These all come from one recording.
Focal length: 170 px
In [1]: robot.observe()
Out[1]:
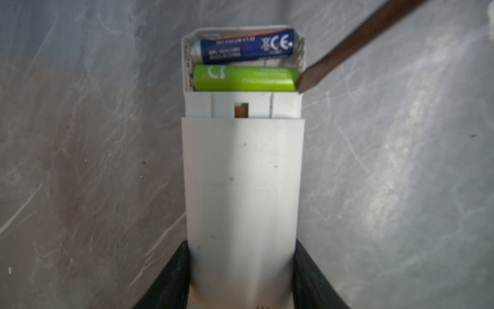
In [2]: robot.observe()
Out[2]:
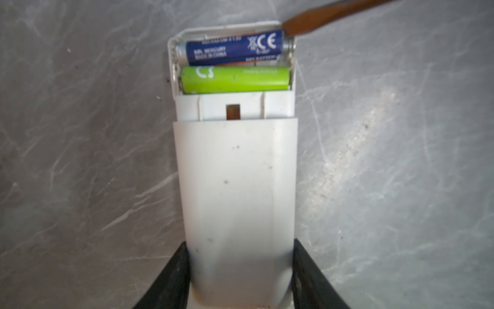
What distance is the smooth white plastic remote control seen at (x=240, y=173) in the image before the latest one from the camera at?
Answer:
7.1 cm
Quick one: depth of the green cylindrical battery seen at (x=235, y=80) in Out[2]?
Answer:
6.8 cm
